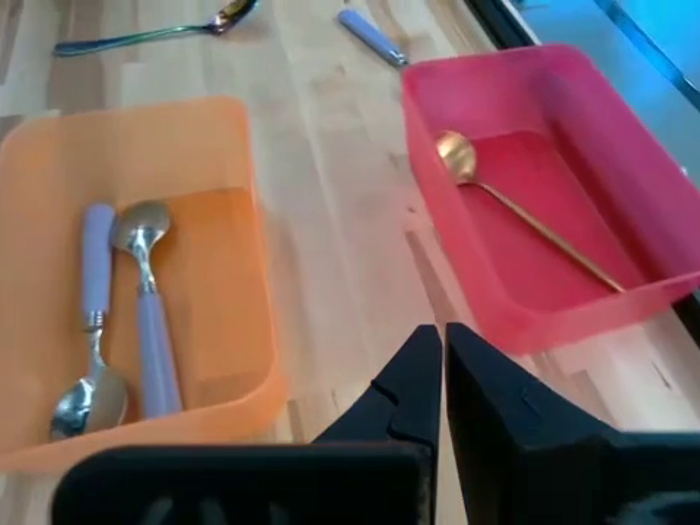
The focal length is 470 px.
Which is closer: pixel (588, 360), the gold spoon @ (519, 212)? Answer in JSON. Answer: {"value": "pixel (588, 360)"}
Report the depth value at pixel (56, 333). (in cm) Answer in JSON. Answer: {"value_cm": 26.9}
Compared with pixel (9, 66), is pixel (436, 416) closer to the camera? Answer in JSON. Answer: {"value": true}
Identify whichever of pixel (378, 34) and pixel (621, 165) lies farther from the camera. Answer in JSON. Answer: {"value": "pixel (378, 34)"}
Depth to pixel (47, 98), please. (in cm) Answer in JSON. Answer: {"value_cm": 39.2}
